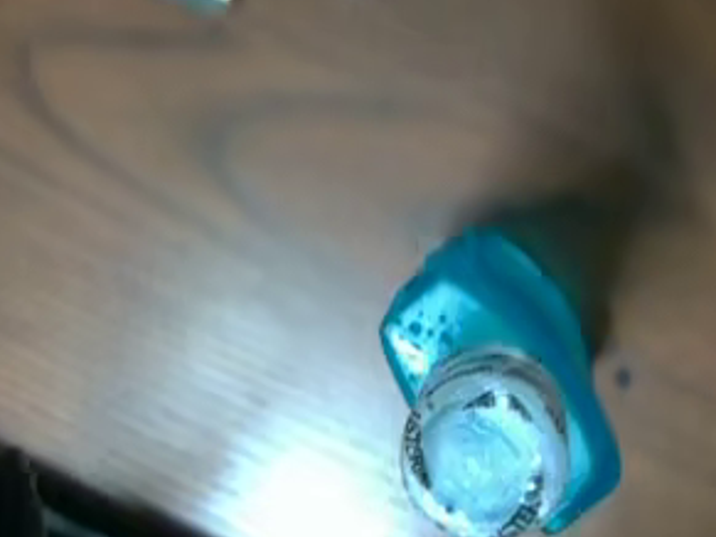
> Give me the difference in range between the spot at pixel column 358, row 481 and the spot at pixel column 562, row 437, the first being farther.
About 184 mm further away.
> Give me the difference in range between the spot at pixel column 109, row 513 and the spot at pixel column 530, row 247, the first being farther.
About 47 mm further away.
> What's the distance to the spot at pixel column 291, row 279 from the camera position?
I'd estimate 333 mm.
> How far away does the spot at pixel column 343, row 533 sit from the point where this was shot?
Somewhere near 338 mm.
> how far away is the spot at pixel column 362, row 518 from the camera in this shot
That's 336 mm.
